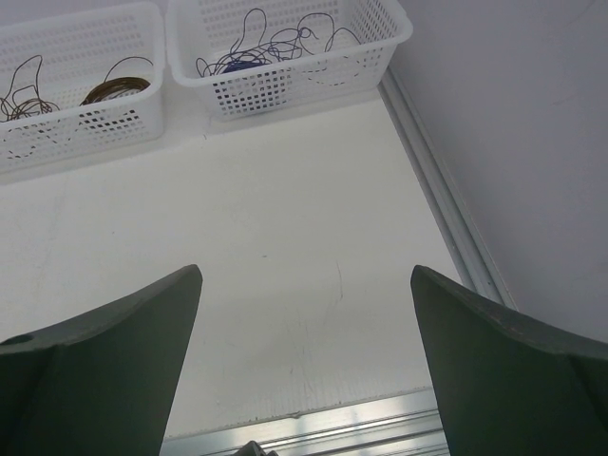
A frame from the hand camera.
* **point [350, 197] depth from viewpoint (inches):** 20.3
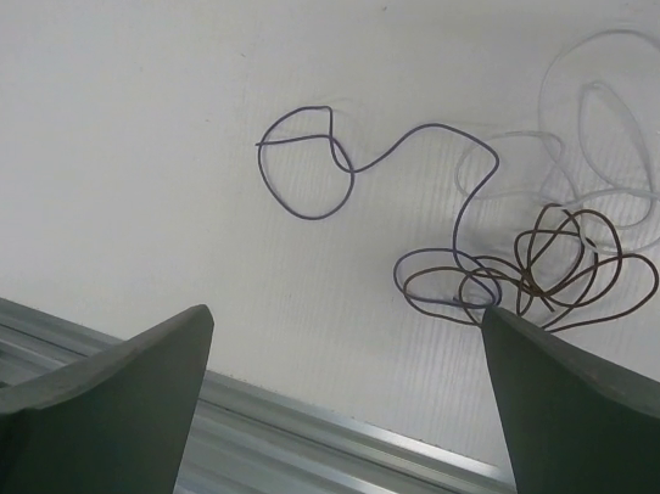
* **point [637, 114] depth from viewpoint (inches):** 9.8
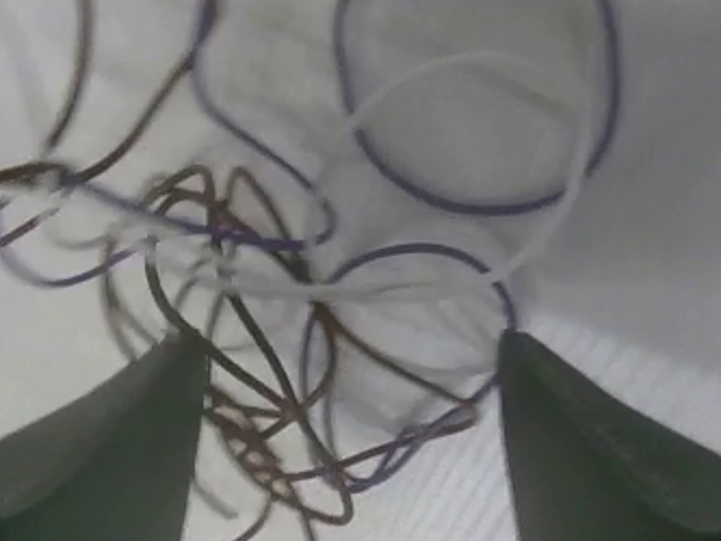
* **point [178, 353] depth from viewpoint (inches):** 5.2
